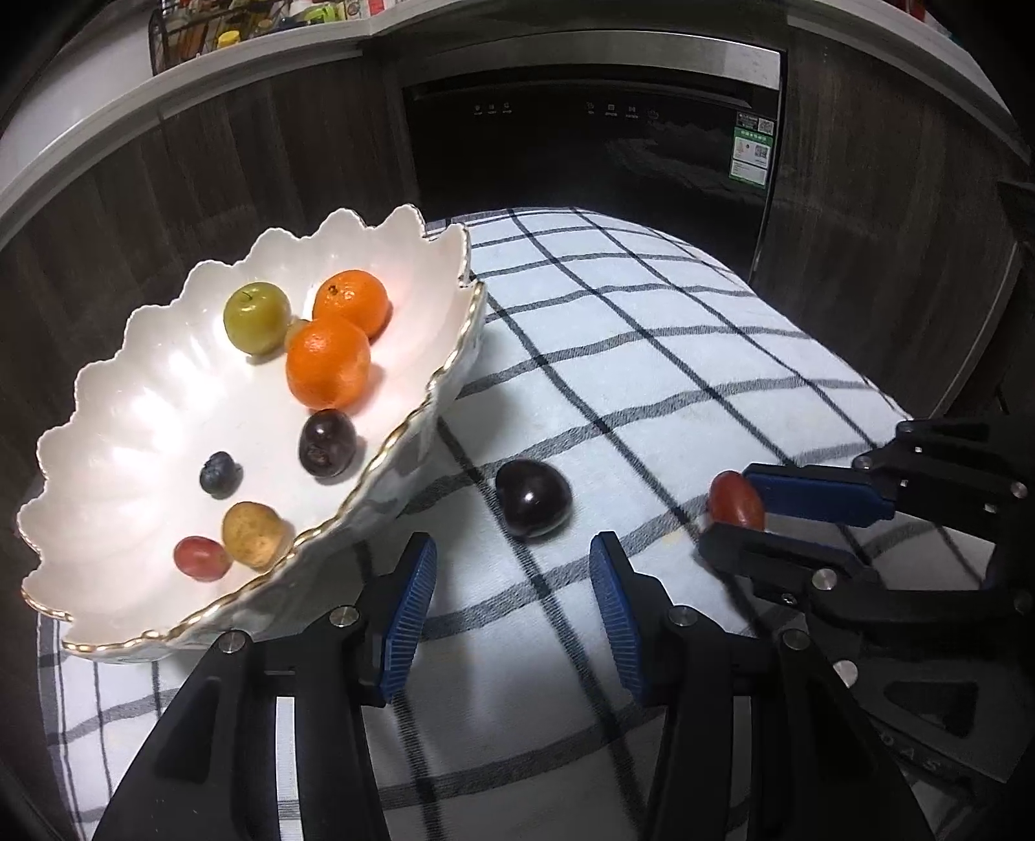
Camera-wise, the black built-in appliance seen at (596, 129) or the green apple seen at (256, 316), which is closer?
A. the green apple
B. the black built-in appliance
A.
What would you say the width of the dark plum seen at (534, 498) is? (in centimeters)
2.5 cm
The black built-in appliance seen at (596, 129) from the dark plum seen at (534, 498), distance?
A. 112.7 cm
B. 74.5 cm
C. 49.2 cm
D. 32.5 cm
C.
